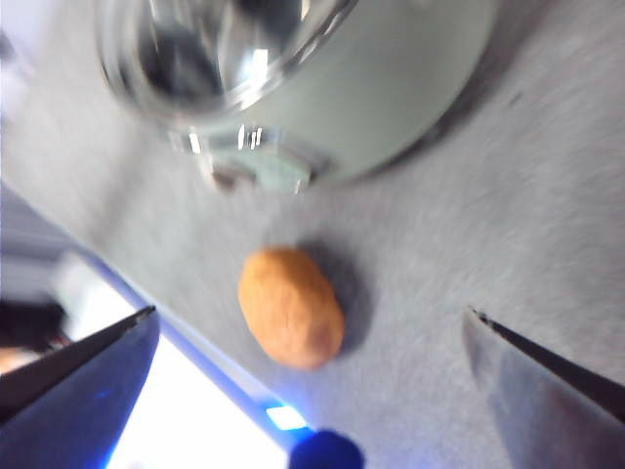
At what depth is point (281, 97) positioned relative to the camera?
218 mm

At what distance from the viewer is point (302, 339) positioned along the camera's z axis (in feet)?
0.906

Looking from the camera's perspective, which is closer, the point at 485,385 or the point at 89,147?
the point at 485,385

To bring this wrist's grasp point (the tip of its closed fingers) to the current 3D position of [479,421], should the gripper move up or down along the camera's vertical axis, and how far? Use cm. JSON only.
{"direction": "down", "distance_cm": 8.3}

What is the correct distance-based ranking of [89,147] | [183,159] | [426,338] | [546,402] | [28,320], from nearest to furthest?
[546,402]
[426,338]
[183,159]
[28,320]
[89,147]

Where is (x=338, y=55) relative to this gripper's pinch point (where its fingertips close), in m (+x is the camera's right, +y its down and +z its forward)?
(0.009, -0.109, 0.073)

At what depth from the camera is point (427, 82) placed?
0.815 feet

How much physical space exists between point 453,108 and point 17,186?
665mm

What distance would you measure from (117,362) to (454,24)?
22.9 cm

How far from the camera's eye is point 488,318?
0.860 feet

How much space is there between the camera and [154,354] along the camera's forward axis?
4.36 inches

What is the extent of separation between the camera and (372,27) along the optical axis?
0.205 meters

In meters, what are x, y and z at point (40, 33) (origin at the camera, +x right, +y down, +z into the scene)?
(-0.466, -0.332, 0.732)

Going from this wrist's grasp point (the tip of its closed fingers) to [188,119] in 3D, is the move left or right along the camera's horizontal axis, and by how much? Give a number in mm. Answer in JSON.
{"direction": "left", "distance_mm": 73}

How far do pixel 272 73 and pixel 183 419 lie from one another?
31.1cm

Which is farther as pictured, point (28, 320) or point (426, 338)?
point (28, 320)

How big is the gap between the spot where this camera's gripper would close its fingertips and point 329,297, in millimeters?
166

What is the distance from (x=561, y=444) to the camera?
0.280 feet

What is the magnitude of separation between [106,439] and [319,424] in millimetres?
242

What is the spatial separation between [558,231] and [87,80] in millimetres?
613

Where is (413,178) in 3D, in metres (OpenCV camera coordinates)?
(0.065, -0.038, 0.306)

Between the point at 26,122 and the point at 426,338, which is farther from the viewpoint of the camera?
the point at 26,122

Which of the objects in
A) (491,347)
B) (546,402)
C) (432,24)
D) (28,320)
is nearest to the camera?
(546,402)

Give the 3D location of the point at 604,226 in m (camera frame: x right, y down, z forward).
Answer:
(0.153, -0.004, 0.238)

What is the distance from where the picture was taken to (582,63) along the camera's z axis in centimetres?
25.9

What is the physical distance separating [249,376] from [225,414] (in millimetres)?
39

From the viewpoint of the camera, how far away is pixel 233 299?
1.242 ft
